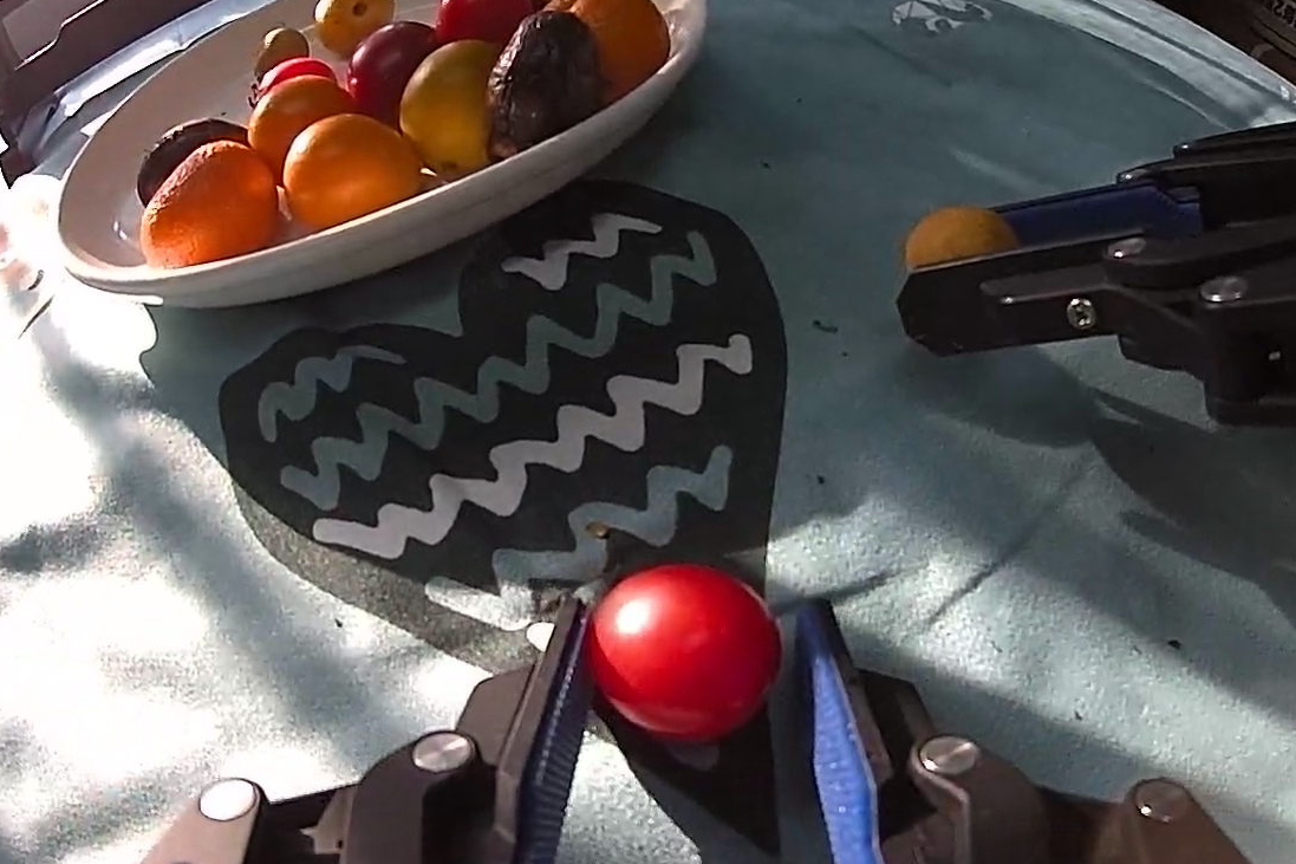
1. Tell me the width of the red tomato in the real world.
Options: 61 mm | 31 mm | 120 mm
31 mm
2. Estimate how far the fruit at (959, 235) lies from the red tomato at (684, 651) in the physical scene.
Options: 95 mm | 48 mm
95 mm
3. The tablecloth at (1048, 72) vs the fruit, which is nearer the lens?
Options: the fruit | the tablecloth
the fruit
